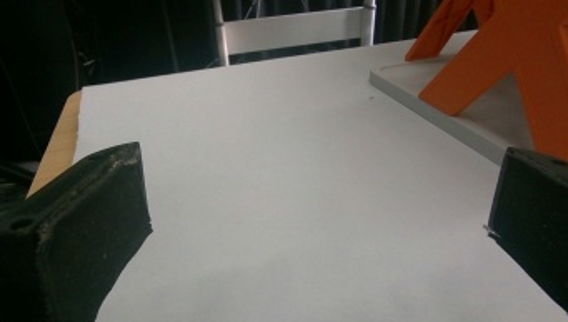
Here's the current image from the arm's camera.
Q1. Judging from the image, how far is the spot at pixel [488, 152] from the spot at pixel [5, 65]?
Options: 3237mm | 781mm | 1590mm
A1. 1590mm

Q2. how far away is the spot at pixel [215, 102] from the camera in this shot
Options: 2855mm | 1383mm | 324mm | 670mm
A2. 324mm

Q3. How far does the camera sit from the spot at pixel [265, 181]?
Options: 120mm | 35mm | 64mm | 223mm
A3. 223mm

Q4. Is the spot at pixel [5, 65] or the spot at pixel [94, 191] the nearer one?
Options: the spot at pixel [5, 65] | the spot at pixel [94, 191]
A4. the spot at pixel [94, 191]

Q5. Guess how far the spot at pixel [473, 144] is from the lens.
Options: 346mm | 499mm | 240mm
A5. 240mm

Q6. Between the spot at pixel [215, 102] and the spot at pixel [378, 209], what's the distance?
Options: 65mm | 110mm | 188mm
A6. 188mm

